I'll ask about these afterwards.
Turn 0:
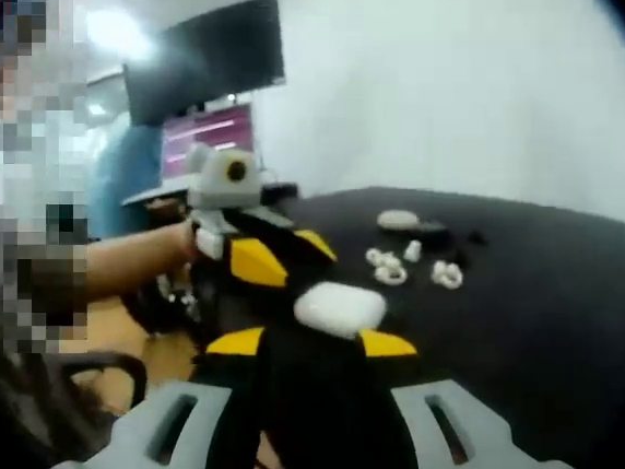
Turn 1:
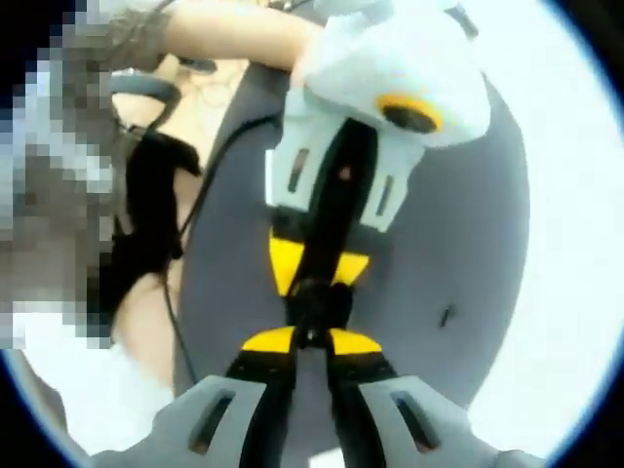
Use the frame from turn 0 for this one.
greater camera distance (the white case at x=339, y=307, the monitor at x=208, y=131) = The monitor
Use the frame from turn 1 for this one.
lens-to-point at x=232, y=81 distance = 31.7 inches
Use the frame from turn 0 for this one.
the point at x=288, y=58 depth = 43.2 inches
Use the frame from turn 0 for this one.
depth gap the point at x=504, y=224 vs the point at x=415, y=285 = 4.1 inches
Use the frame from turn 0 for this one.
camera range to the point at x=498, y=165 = 17.9 inches
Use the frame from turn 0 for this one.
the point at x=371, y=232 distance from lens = 13.4 inches
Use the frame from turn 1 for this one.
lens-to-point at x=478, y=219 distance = 8.9 inches
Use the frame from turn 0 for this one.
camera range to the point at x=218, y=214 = 8.6 inches
